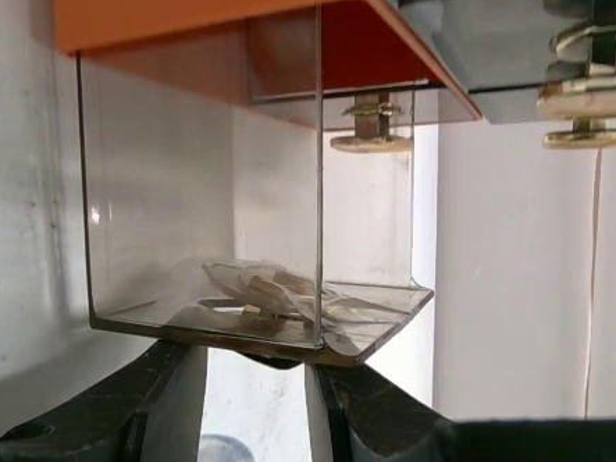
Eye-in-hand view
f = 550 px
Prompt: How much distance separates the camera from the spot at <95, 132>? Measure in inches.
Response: Roughly 5.1 inches from the viewpoint.

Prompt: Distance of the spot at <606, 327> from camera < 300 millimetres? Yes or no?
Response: No.

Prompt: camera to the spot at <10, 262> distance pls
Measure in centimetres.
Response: Roughly 11.0 centimetres.

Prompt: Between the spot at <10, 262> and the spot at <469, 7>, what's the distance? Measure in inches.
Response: I get 3.9 inches.

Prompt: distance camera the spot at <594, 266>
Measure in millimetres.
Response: That's 515 millimetres.

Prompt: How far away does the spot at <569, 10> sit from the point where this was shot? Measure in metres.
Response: That's 0.095 metres.

